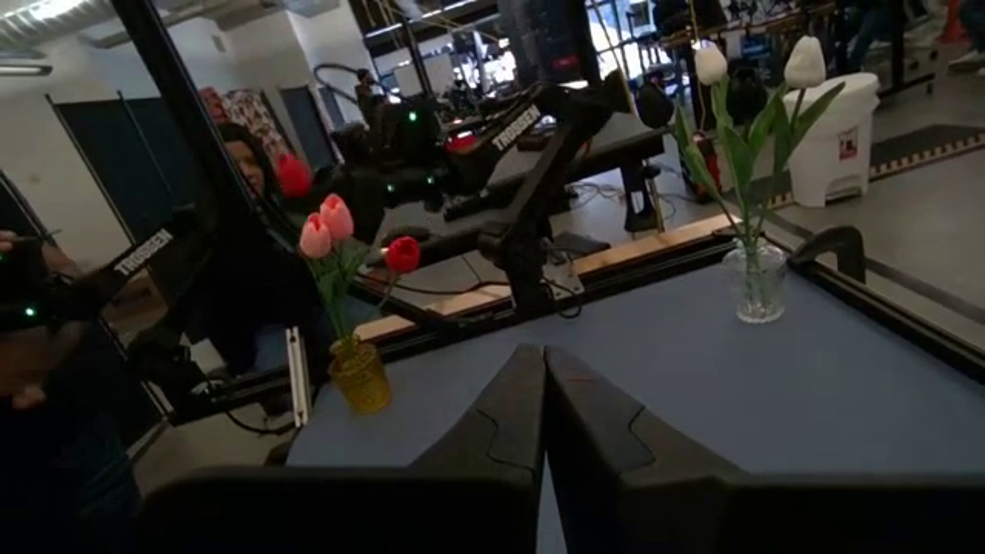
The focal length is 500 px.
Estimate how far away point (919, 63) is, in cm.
418.2
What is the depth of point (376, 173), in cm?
61.5
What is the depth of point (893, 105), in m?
3.82
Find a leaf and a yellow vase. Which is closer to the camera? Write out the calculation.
Leaf: pixel (811, 114), depth ~ 46.9 cm
Yellow vase: pixel (357, 371), depth ~ 66.8 cm
Depths: 46.9 < 66.8
Closer: leaf
